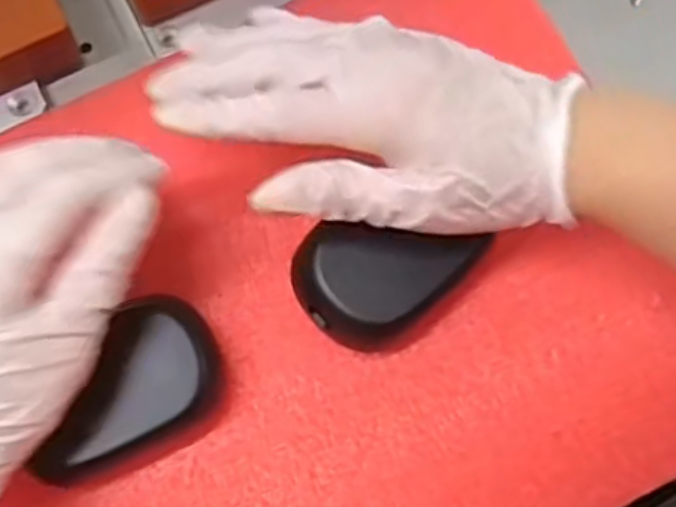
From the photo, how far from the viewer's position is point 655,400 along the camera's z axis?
36.5 centimetres

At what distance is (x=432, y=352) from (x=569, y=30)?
0.170 meters

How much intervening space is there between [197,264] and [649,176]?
181 mm

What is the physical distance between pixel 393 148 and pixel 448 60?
4.0 centimetres

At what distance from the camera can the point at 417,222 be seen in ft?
0.995

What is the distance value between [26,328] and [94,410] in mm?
77

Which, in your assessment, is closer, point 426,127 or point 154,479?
point 426,127

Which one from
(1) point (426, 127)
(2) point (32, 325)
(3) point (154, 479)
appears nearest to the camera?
(2) point (32, 325)

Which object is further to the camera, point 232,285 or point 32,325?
point 232,285

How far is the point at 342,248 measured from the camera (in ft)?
1.114

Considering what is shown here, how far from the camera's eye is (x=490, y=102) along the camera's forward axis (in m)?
0.297

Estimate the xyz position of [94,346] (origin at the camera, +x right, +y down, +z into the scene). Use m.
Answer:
(-0.082, 0.031, 0.281)

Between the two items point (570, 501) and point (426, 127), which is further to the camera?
point (570, 501)

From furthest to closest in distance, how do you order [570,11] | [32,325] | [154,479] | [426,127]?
[570,11] → [154,479] → [426,127] → [32,325]

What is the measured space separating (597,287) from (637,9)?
0.147 metres

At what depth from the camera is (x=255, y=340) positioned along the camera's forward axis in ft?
1.186

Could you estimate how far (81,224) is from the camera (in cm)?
27.1

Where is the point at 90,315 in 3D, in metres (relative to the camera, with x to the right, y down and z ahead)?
(-0.082, 0.020, 0.275)

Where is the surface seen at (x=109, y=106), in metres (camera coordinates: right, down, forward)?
(-0.106, -0.068, 0.382)

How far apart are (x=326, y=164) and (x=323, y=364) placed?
0.102 meters

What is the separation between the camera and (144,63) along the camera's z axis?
1.302 feet

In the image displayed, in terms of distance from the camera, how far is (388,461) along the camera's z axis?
13.83 inches

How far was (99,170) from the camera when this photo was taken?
0.920ft
